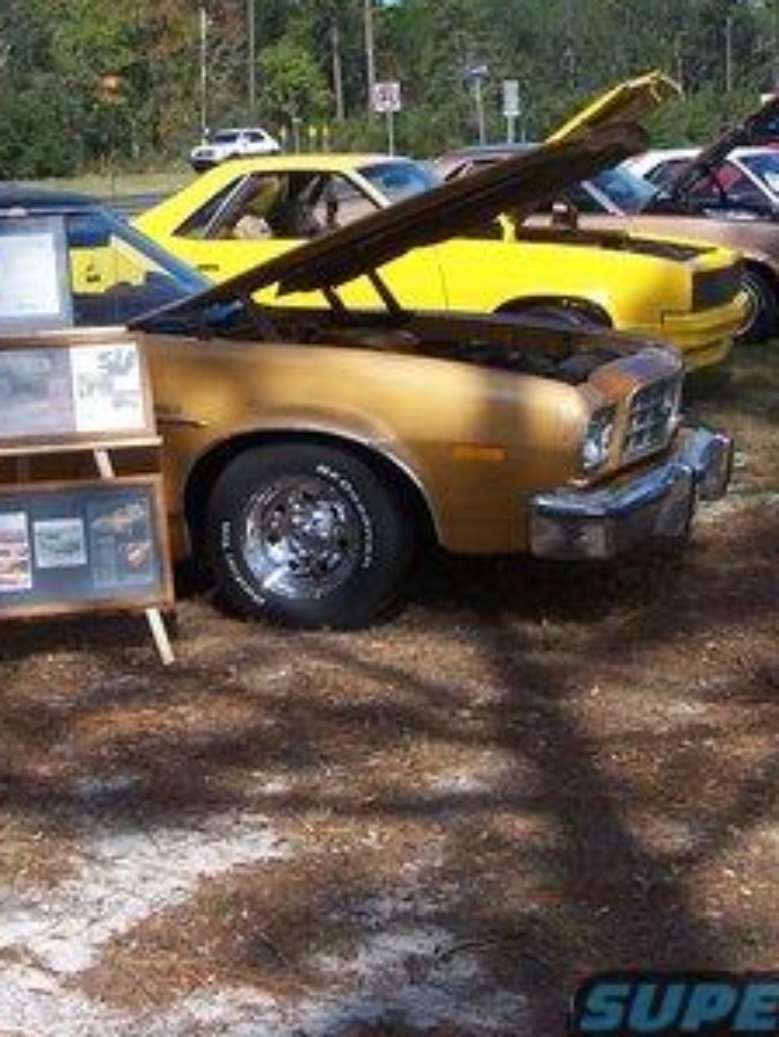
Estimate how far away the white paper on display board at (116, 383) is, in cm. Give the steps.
Edges: (111, 343), (111, 434)
True size ≈ 29.1 cm
Size in pixels = 434 − 343 = 91 px
Focal length ≈ 2090 px
Depth = focal length × true size ÷ size in pixels = 2090 × 29.1 ÷ 91 = 668.3 cm
